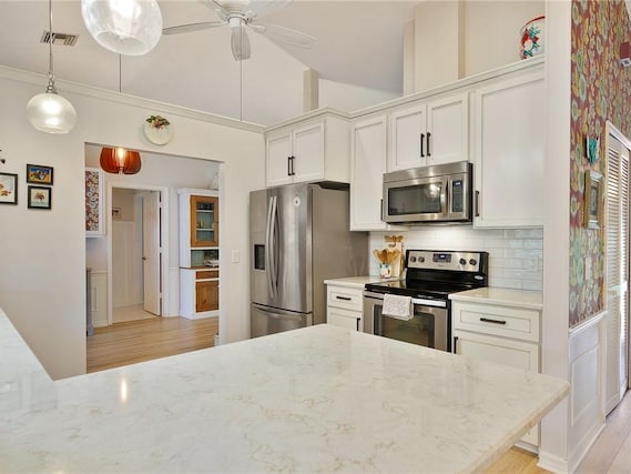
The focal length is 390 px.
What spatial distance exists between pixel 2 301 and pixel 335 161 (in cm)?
272

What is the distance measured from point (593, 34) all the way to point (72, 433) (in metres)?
3.08

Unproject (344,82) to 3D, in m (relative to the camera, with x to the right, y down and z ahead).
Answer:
(0.32, -1.70, 4.35)

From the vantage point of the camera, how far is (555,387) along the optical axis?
3.18ft

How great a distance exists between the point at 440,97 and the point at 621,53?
135 centimetres

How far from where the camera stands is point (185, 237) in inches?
257

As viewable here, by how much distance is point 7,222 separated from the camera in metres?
2.93

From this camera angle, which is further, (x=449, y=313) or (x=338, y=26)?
(x=338, y=26)

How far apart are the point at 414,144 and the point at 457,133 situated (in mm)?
359

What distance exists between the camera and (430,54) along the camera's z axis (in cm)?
307

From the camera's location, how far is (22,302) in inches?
118

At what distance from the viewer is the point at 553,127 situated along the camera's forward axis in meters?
2.03

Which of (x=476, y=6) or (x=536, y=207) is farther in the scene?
(x=476, y=6)

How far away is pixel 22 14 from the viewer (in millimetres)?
2773

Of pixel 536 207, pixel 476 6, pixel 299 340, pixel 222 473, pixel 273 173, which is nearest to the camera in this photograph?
pixel 222 473

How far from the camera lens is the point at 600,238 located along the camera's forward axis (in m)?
2.54

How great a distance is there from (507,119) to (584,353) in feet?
4.86

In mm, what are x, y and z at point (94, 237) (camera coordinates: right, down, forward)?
(-3161, -1, 5772)

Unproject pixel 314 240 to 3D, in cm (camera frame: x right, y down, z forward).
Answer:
(-1, 3, 329)

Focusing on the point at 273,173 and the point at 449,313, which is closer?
the point at 449,313

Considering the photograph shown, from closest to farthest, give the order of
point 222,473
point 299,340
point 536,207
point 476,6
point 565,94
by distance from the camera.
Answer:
point 222,473 → point 299,340 → point 565,94 → point 536,207 → point 476,6

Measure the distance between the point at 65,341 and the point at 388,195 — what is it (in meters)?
2.79

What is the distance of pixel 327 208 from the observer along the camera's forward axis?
3389 mm
